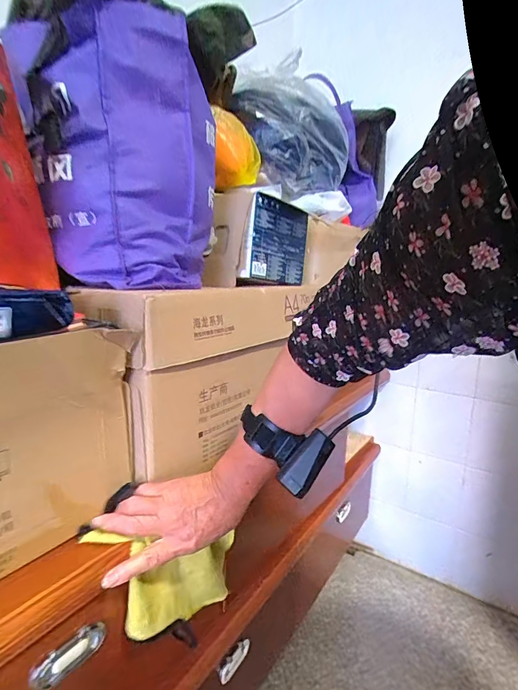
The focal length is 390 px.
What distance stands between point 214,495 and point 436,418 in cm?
81.1

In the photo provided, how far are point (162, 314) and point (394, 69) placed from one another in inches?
37.98

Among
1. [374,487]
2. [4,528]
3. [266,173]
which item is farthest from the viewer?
[374,487]

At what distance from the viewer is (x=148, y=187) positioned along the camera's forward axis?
488mm

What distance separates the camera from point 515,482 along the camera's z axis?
101.1 cm

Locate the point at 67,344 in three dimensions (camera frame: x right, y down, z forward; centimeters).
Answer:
(-17.6, -0.1, 35.7)

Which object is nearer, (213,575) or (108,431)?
(108,431)

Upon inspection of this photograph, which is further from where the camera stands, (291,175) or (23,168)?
(291,175)

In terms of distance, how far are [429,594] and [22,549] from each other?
3.819 feet

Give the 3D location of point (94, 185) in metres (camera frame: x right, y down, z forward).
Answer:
(-0.193, -0.188, 0.457)

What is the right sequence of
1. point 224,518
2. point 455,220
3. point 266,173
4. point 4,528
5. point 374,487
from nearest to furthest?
point 455,220
point 4,528
point 224,518
point 266,173
point 374,487

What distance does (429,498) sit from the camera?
112.9 centimetres

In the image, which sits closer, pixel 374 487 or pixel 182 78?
pixel 182 78

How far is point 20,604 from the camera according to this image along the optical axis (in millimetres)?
336

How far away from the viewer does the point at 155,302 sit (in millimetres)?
427

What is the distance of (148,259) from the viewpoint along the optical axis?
485 mm

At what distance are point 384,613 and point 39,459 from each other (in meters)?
1.082

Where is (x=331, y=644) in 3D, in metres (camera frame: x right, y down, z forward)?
(0.180, 0.744, 0.968)

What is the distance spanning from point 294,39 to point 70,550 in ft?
3.084

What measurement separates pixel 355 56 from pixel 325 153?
31.7cm

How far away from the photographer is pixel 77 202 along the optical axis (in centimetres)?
46.1

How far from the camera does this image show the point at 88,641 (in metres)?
0.398

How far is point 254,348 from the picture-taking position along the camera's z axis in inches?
23.06
